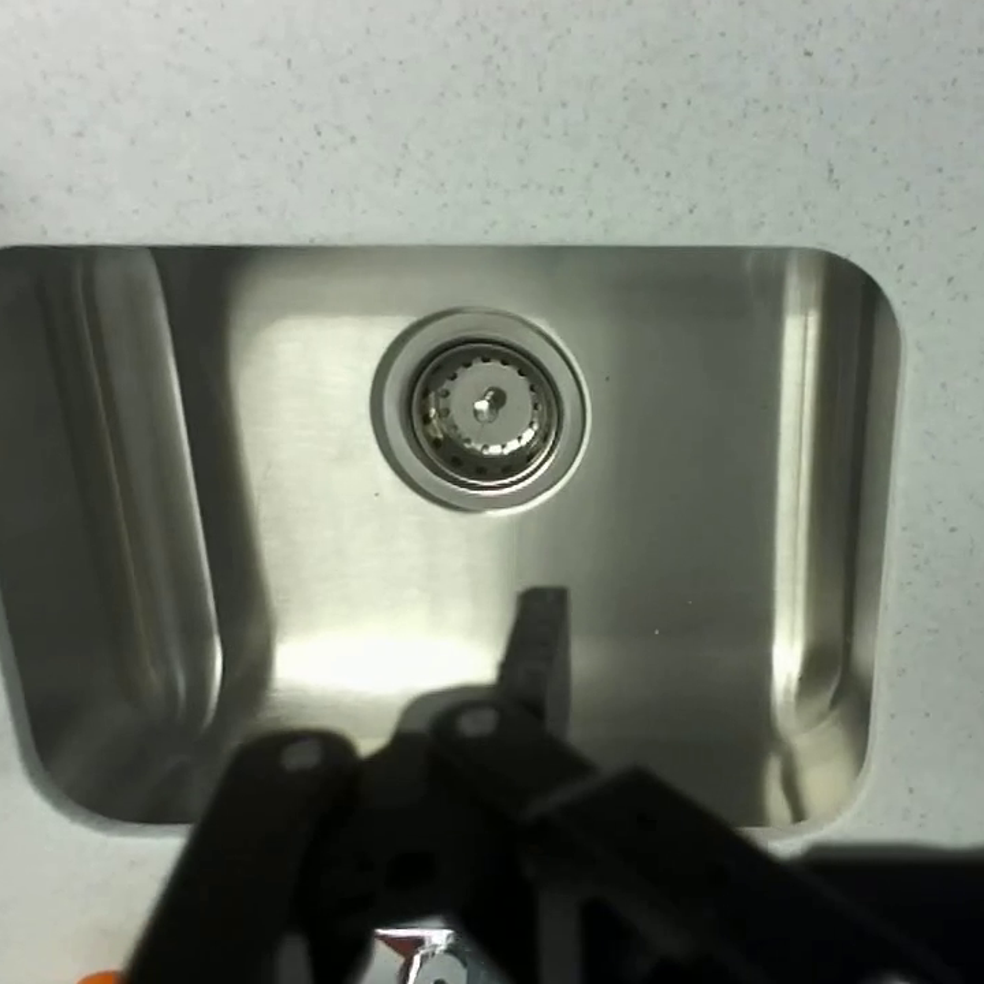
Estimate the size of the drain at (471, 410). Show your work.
Real size ≈ 11.9 cm
Edges: (375, 410), (586, 410)
Size in pixels = 586 - 375 = 211 px
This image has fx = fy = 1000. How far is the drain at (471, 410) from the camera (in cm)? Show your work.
Depth = focal length * real size / size in pixels = 1000 * 11.9 / 211 = 56.4 cm
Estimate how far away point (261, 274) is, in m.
0.531
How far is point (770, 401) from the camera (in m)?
0.545
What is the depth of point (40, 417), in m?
0.476
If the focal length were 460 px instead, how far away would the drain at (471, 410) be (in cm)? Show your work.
Depth = focal length * real size / size in pixels = 460 * 11.9 / 211 = 25.9 cm
